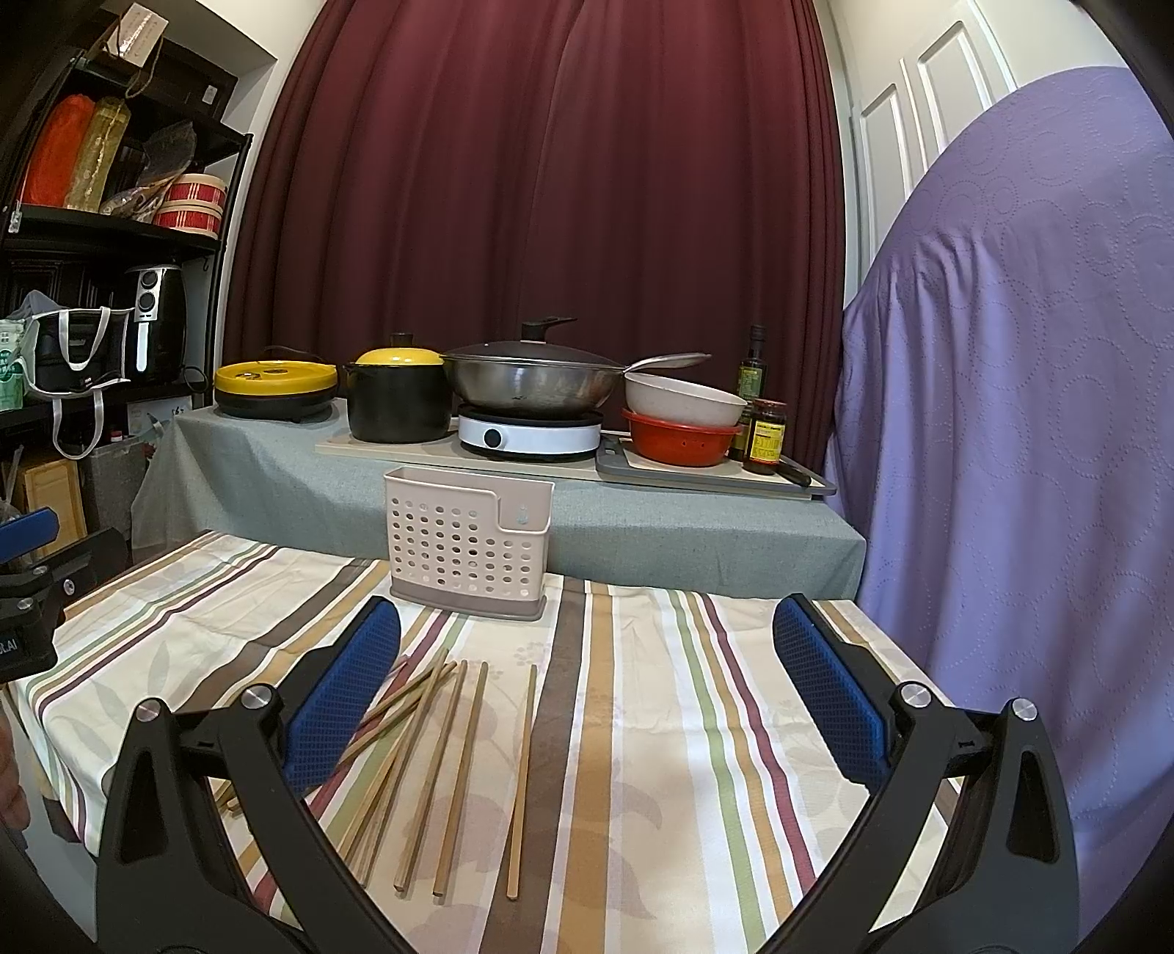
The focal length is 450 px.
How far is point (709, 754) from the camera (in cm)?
29.5
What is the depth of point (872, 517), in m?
0.655
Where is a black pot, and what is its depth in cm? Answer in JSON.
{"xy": [397, 389], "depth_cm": 74.5}
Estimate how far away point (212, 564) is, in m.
0.452
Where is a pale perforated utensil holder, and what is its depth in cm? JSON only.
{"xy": [467, 538], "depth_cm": 46.2}
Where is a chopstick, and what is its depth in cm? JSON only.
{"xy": [475, 713], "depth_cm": 32.1}
